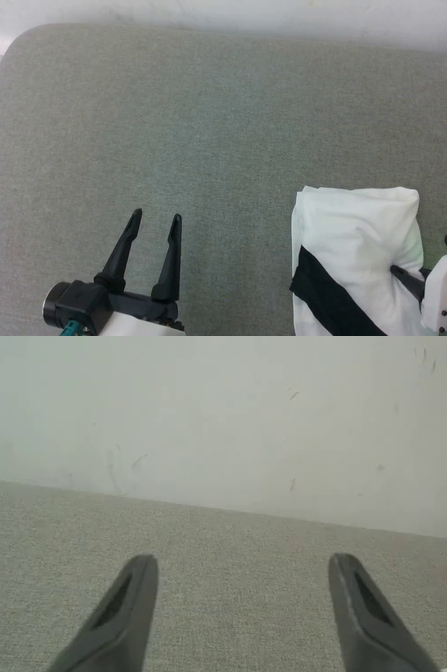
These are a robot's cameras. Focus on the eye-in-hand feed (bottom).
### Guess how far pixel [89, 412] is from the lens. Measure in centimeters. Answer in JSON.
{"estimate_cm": 60.2}

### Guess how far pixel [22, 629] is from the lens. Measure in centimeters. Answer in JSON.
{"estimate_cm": 28.9}

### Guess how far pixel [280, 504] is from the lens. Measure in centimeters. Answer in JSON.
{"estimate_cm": 66.7}

